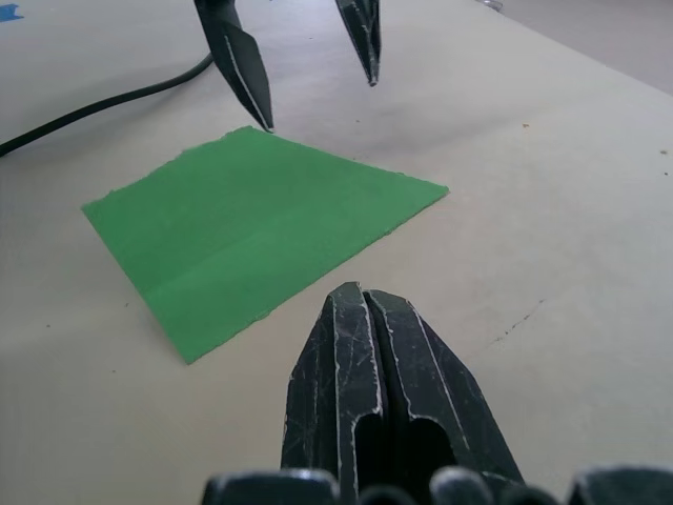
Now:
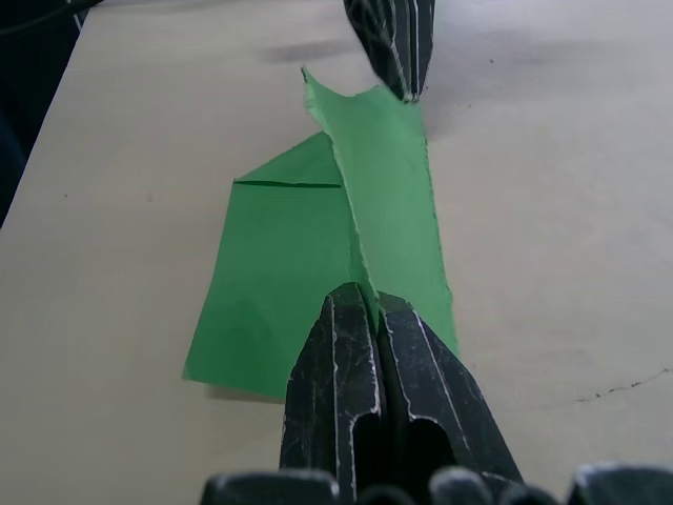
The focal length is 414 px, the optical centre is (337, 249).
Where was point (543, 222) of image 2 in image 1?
[439, 224]
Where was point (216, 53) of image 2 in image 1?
[132, 166]
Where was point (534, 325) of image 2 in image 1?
[458, 299]
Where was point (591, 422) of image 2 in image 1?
[517, 349]
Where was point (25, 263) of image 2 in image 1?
[27, 400]
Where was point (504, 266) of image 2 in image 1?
[423, 265]
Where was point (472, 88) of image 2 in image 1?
[354, 140]
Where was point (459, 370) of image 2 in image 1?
on the gripper
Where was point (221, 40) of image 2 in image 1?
[132, 154]
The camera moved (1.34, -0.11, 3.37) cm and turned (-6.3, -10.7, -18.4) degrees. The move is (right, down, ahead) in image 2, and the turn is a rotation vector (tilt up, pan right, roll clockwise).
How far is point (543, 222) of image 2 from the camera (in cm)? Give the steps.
In image 1: (439, 224)
Lens distortion: small
Corrected for the turn = (439, 224) rotated by (6.3, 10.7, 18.4) degrees = (537, 225)
Parallax in x = 537 - 543 = -6 px, too small to triangulate
Depth by eye ~ 14.1 cm
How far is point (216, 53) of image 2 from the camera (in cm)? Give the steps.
In image 1: (132, 166)
Lens distortion: small
Corrected for the turn = (132, 166) rotated by (6.3, 10.7, 18.4) degrees = (256, 78)
Parallax in x = 256 - 216 = 40 px
Pixels from centre = 256 - 337 = -81 px
Depth = (focal length * move right - pixels from centre * move ahead) / parallax = (414 * 1.34 - (-81) * 3.37) / 40 = (554.76 - (-272.97)) / 40 = 827.73 / 40 = 20.7 cm
